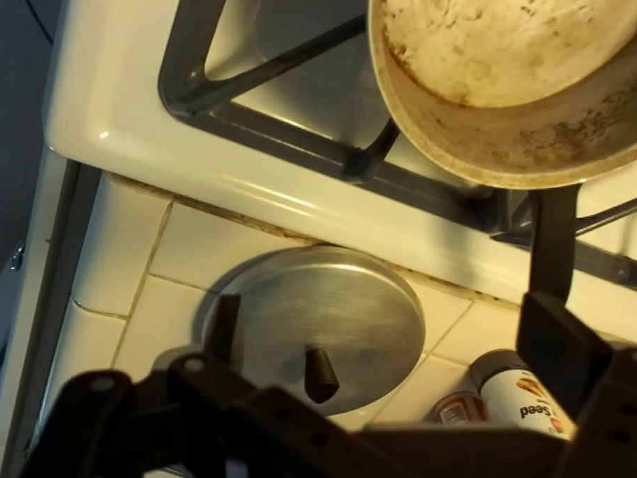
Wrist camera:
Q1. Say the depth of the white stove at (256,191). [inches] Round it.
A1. 12 in

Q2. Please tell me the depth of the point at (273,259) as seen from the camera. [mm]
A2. 319 mm

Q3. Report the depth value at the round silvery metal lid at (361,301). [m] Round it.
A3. 0.33 m

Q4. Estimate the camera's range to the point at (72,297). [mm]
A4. 342 mm

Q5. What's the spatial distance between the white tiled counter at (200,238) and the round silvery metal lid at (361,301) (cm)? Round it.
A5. 11 cm

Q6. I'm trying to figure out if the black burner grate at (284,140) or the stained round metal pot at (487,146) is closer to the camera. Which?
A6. The stained round metal pot

